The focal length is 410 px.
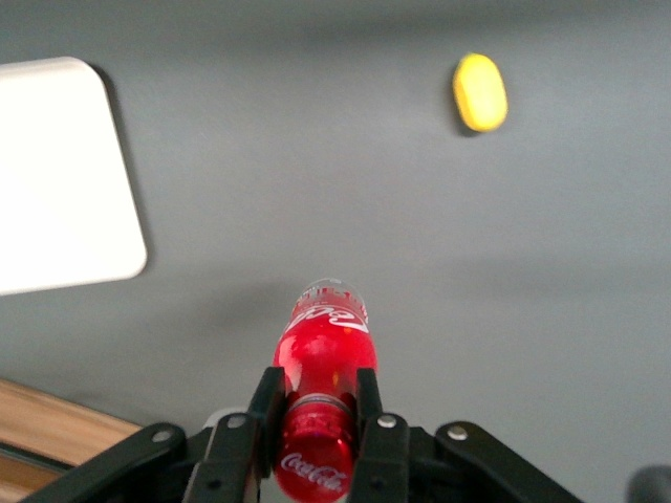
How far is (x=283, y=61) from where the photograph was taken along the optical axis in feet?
1.563

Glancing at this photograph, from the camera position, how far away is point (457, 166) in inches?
20.08

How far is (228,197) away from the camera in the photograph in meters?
0.512

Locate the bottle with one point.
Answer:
[323, 356]

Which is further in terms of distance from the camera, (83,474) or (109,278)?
(109,278)

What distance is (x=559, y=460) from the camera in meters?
0.623

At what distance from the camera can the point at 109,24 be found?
46.2 centimetres

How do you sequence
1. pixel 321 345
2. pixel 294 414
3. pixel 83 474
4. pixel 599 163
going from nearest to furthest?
pixel 83 474 < pixel 294 414 < pixel 321 345 < pixel 599 163

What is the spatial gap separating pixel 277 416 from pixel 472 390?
0.526 meters

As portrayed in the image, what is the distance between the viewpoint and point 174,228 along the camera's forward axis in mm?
520

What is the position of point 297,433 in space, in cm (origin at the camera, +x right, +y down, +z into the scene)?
(-1.3, 5.4, 11.9)

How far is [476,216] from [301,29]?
31.4 cm

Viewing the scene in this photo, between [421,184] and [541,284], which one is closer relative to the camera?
[421,184]

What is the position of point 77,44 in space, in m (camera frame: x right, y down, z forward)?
(-0.306, -0.242, 0.465)

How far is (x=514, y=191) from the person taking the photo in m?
0.520

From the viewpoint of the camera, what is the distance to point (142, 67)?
1.553 ft

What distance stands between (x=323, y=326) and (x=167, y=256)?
0.413 m

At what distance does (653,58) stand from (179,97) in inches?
22.65
